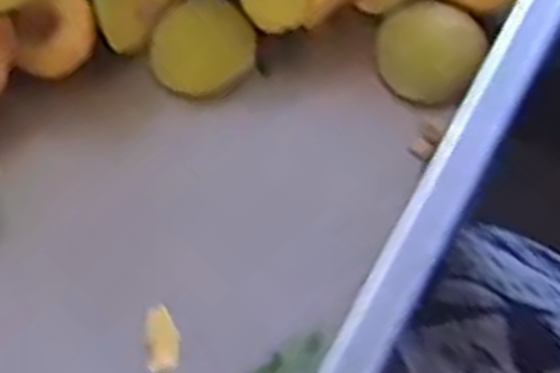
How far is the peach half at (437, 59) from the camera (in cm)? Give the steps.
Edge pixels: (374, 48), (488, 48)
Actual size ≈ 6.6 cm
Apparent size = 488 - 374 = 114 px
Focal length ≈ 1030 px
Depth = focal length * actual size / apparent size = 1030 * 6.6 / 114 = 59.6 cm
